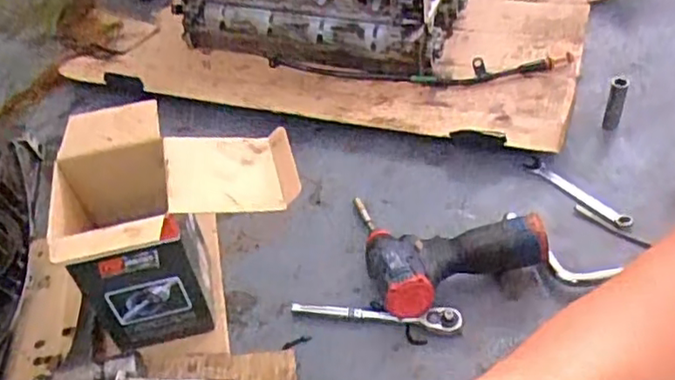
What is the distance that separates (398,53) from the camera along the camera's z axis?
1042 mm

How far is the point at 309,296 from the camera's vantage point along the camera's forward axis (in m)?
0.79

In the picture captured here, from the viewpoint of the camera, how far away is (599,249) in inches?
31.38

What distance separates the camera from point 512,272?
76.2 centimetres

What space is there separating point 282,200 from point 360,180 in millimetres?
282

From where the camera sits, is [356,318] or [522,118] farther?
[522,118]

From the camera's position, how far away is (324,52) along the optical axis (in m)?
1.10

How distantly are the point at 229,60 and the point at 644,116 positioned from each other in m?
0.69

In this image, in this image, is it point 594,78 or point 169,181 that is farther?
point 594,78

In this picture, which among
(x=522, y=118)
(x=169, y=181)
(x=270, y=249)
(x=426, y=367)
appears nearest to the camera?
(x=169, y=181)

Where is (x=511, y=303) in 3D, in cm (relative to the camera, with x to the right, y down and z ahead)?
(20.4, 13.4, 77.0)

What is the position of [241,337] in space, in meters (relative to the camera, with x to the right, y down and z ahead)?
(-0.115, 0.177, 0.782)

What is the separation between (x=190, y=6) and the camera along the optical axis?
117.0 centimetres

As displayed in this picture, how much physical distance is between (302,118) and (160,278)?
1.199 ft

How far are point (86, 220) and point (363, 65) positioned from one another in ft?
1.70

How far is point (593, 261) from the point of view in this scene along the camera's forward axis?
79.2cm

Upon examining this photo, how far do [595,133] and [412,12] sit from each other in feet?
1.12

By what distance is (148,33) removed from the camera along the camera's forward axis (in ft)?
4.09

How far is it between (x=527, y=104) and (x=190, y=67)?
58.6 centimetres

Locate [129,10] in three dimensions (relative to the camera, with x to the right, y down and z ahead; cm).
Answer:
(-46.6, -40.3, 146.7)

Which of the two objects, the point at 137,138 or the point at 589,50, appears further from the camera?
the point at 589,50

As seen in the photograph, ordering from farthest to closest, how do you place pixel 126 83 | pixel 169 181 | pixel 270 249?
1. pixel 126 83
2. pixel 270 249
3. pixel 169 181

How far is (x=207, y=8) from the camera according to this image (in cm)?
115.0
